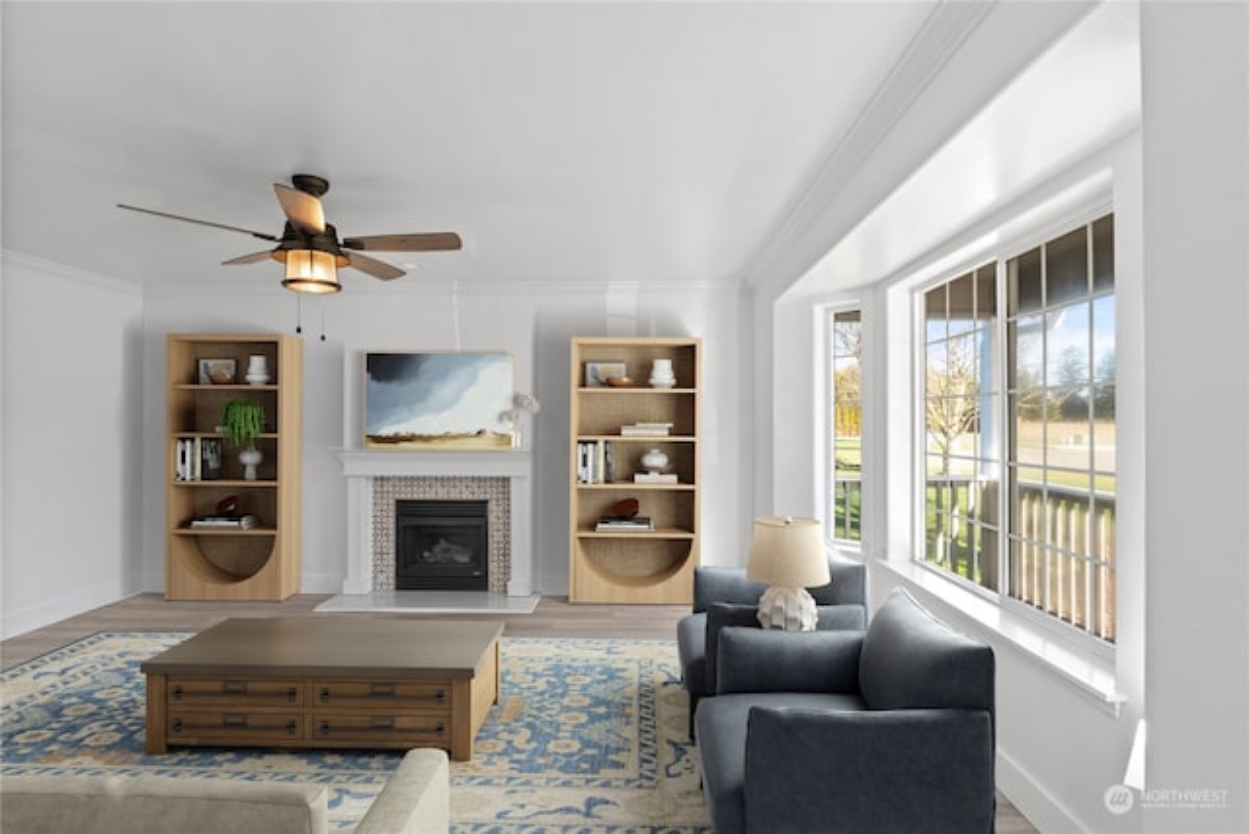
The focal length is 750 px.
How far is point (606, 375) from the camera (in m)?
5.879
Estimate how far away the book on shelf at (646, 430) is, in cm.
574.6
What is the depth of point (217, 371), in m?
5.957
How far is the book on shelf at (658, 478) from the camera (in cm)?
573.0
